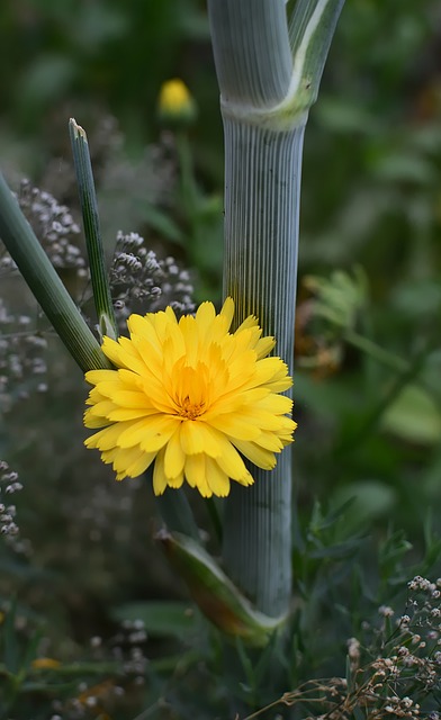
Question: Kindly provide the distance between the thick pale green stem at pixel x=275, y=312 and the pointed leaf sheath at pixel x=216, y=592.
Answer: 0.083 metres

Question: Which of these two is further from the camera: the point at x=200, y=448, the pointed leaf sheath at pixel x=216, y=592?
Answer: The pointed leaf sheath at pixel x=216, y=592

Question: Need depth of the thick pale green stem at pixel x=275, y=312 from the camera.
Answer: 0.330 metres

Question: What's the depth to the point at x=288, y=209?
Answer: 0.322 metres

